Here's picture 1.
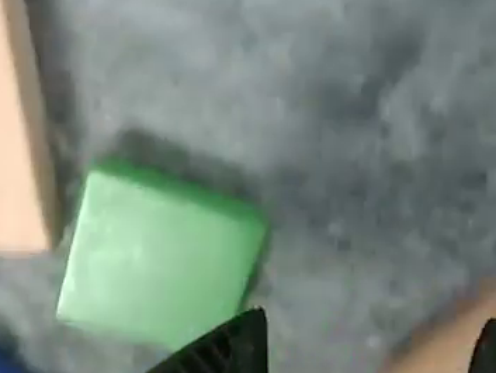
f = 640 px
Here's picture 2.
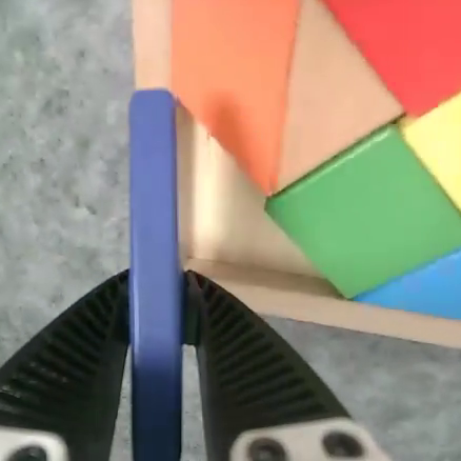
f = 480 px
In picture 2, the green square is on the right.
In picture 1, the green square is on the left.
